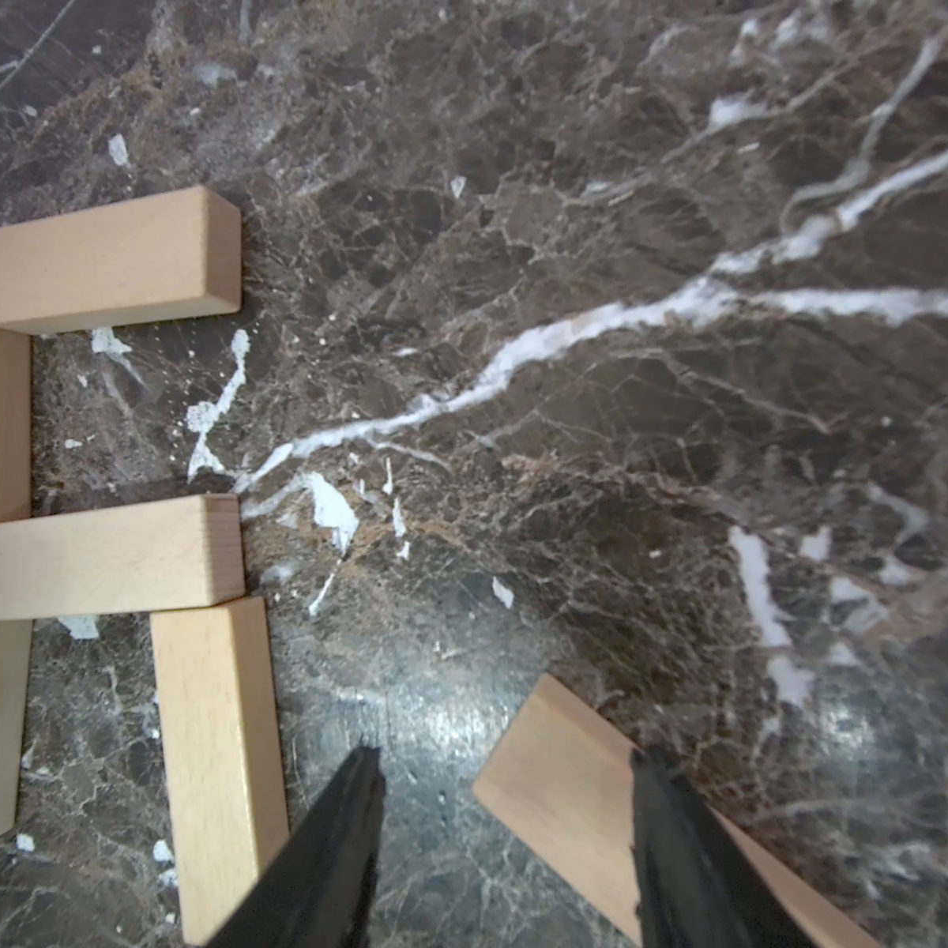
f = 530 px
Left/right offset of the laid block at <132, 261> with respect to the end effector?
A. left 109 millimeters B. right 109 millimeters
A
Teleop check — nudging the hand 60 millimeters forward, would it still be short of the laid block at <132, 261>?
A. Yes B. No
A
how about the laid block at <132, 261>, up or down from the gripper's centerline in the gripper cam?
A. up B. down
A
